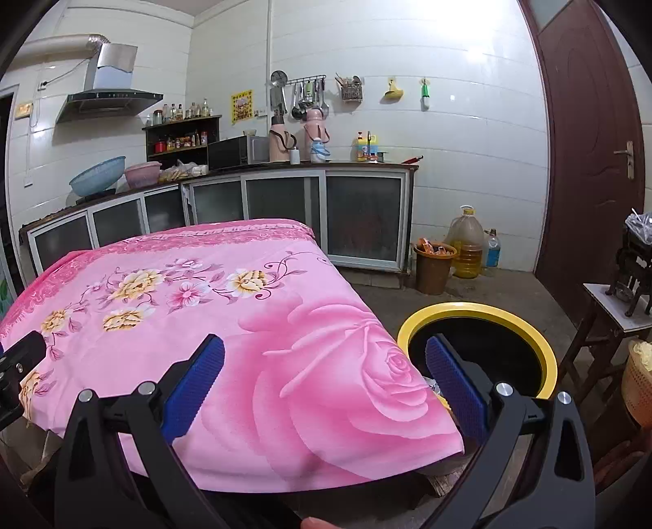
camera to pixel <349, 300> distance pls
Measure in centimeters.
38.0

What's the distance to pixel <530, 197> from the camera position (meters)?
1.425

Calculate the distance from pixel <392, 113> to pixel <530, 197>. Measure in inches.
50.1

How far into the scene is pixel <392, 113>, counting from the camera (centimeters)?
158.6

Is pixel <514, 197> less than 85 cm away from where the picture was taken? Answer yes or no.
No.

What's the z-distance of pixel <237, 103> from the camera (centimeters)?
193.1

